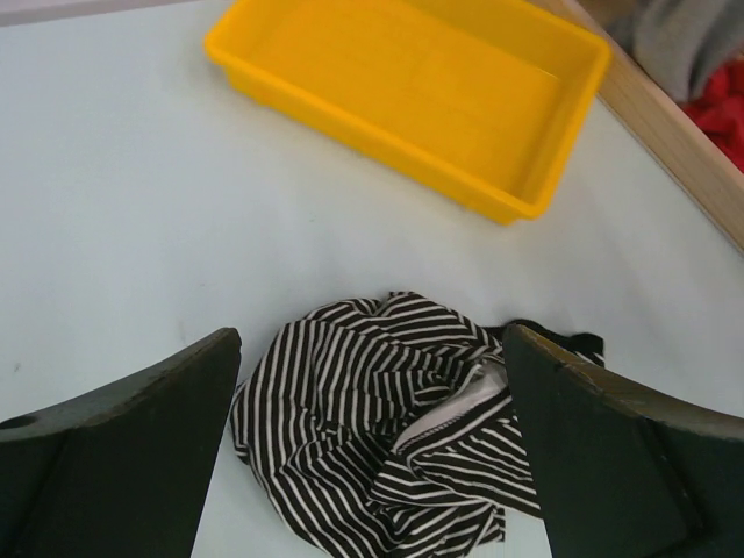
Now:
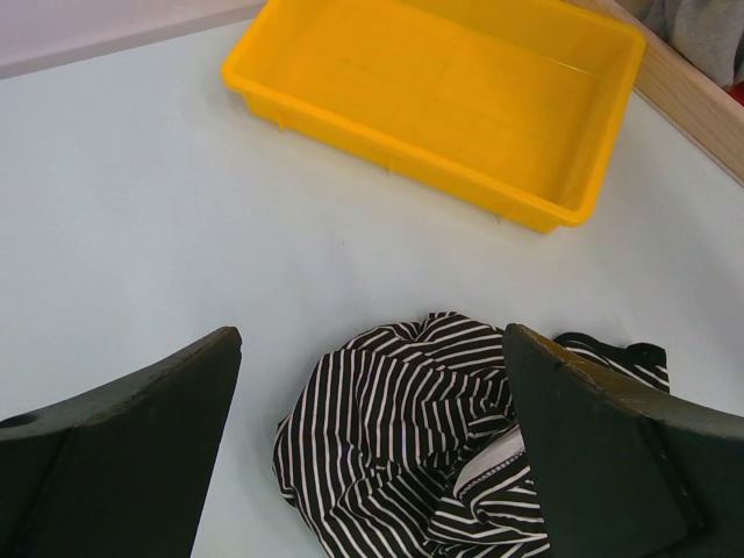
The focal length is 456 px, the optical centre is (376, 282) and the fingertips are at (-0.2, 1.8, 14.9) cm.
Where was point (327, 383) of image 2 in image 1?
[286, 350]
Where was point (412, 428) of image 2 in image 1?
[363, 395]
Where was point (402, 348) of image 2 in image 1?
[360, 321]
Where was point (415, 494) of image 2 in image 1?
[362, 458]
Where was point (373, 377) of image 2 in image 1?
[331, 347]
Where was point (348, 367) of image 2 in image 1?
[307, 337]
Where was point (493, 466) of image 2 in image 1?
[431, 427]
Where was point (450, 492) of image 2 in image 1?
[393, 454]
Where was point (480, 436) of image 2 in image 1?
[425, 404]
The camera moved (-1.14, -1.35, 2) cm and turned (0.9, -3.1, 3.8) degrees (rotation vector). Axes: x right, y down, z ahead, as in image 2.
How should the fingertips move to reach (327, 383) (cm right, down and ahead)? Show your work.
Same point in image 1: (286, 350)
Lens distortion: small
Corrected for the turn = (286, 350) rotated by (-0.9, 3.1, -3.8) degrees = (316, 362)
Shift in y = 362 − 383 = -21 px
Pixels from centre = 362 − 282 = 80 px
Depth = (focal length × move down − pixels from centre × move ahead) / shift = (456 × (-1.35) − 80 × 2) / (-21) = (-615.6 − 160) / (-21) = -775.6 / (-21) = 36.9 cm
Right of the camera = (x − centre x) × depth / focal length = (327 − 376) × 36.9 / 456 = -4.0 cm
Down from the camera = (y − centre y) × depth / focal length = (383 − 282) × 36.9 / 456 = 8.2 cm
Offset = (right, down, depth) − fingertips = (-4.0, 8.2, 36.9) − (-0.2, 1.8, 14.9) = (-3.8, 6.4, 22.0) cm
Between the fingers? no
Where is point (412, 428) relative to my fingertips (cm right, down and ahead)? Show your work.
Same point in image 1: (363, 395)
Lens distortion: small
Corrected for the turn = (363, 395) rotated by (-0.9, 3.1, -3.8) degrees = (395, 402)
Shift in y = 402 − 428 = -26 px
Pixels from centre = 402 − 282 = 120 px
Depth = (focal length × move down − pixels from centre × move ahead) / shift = (456 × (-1.35) − 120 × 2) / (-26) = (-615.6 − 240) / (-26) = -855.6 / (-26) = 32.9 cm
Right of the camera = (x − centre x) × depth / focal length = (412 − 376) × 32.9 / 456 = 2.6 cm
Down from the camera = (y − centre y) × depth / focal length = (428 − 282) × 32.9 / 456 = 10.5 cm
Offset = (right, down, depth) − fingertips = (2.6, 10.5, 32.9) − (-0.2, 1.8, 14.9) = (2.8, 8.7, 18.0) cm
Between the fingers? no
